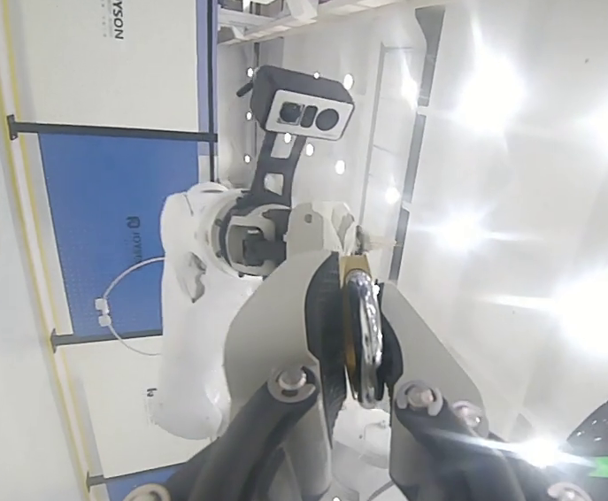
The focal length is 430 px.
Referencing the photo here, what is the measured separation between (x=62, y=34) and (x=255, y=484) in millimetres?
3170

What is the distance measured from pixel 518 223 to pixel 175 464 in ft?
14.489

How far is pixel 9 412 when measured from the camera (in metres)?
2.330

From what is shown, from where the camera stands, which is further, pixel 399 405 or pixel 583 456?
pixel 583 456

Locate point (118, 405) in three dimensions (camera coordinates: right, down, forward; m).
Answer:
(-1.544, 1.289, 3.604)

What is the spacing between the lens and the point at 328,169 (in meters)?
7.254

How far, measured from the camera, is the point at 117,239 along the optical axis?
3.153m

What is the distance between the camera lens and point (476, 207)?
200.83 inches

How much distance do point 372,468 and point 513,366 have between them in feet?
15.862

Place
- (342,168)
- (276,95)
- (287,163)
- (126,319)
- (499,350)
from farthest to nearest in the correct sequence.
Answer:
(342,168) > (499,350) > (126,319) > (287,163) > (276,95)

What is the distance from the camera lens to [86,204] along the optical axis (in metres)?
3.023

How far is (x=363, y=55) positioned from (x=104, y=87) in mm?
4650

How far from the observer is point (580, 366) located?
4.082m

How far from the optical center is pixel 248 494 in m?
0.068

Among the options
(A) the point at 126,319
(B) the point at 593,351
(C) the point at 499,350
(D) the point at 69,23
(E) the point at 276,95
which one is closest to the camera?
(E) the point at 276,95

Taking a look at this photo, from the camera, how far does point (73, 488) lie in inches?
131.48

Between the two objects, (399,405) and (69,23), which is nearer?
(399,405)

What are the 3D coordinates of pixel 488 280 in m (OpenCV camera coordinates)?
(2.275, 0.350, 4.971)

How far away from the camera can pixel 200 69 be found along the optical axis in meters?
2.904

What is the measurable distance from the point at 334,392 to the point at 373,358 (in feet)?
0.048

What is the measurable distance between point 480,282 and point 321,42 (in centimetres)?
472.2

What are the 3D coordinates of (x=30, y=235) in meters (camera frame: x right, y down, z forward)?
(-1.767, -0.094, 2.976)

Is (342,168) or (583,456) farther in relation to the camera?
(342,168)
